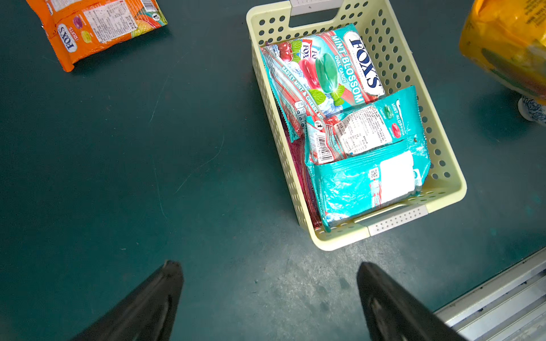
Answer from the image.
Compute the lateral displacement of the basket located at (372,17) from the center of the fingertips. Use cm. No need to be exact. Measured sideways from the fingers, the position of the basket located at (372,17) is 16 centimeters to the right.
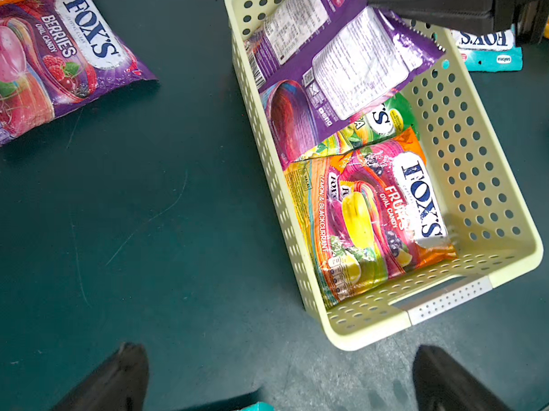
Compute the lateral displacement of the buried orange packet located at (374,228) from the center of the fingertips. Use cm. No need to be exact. Measured sideways from the fingers, the position of the buried orange packet located at (374,228) is 9 centimeters to the right.
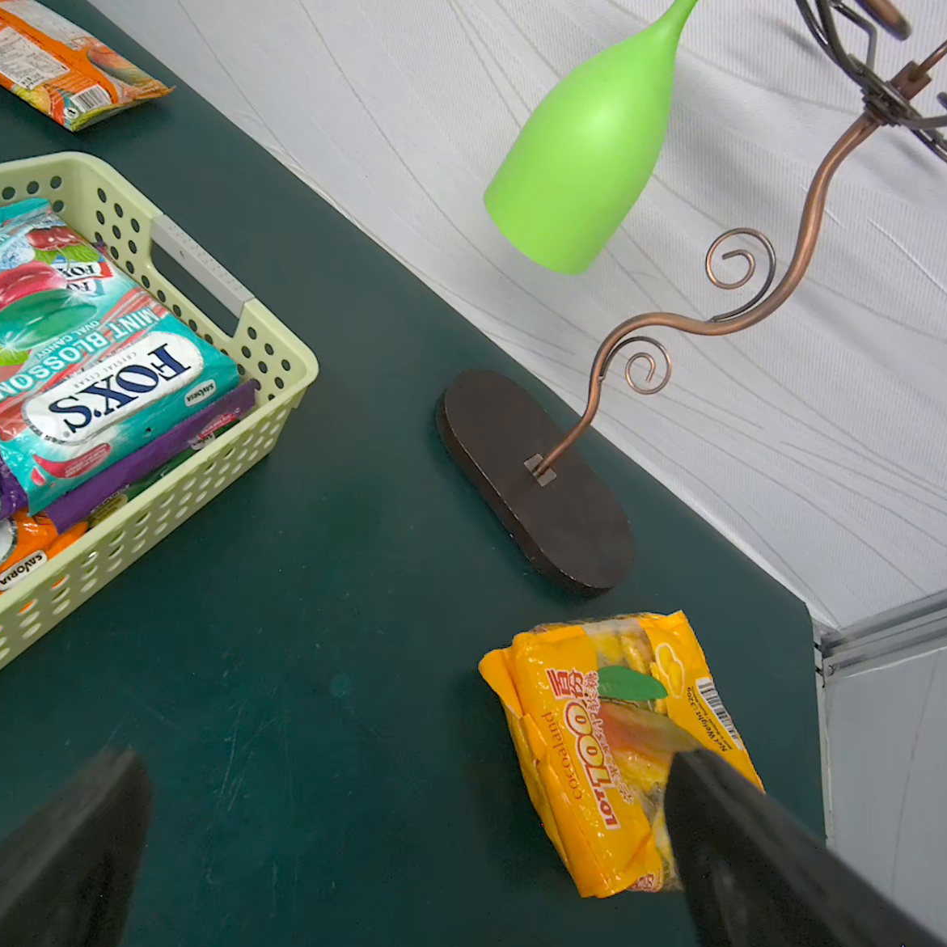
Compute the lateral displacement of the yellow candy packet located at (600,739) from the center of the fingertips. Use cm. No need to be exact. Measured sideways from the fingers, the position of the yellow candy packet located at (600,739) is 12 centimeters to the right.
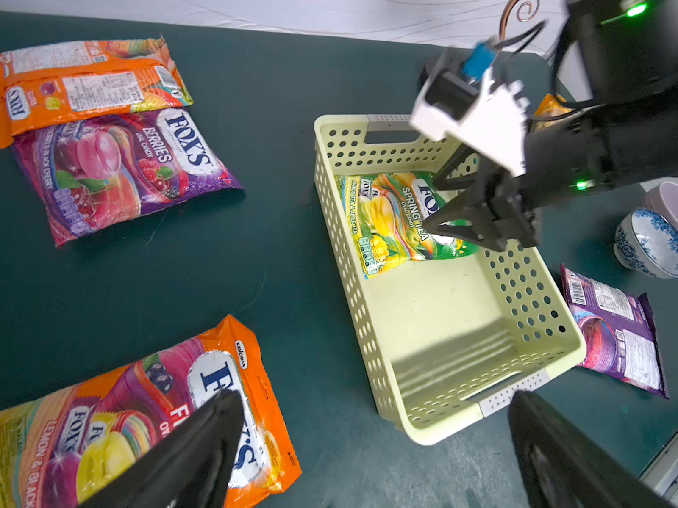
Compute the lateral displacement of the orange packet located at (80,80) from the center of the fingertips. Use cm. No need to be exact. Measured sideways from the fingers, the position of the orange packet located at (80,80) is 30 centimeters to the left.
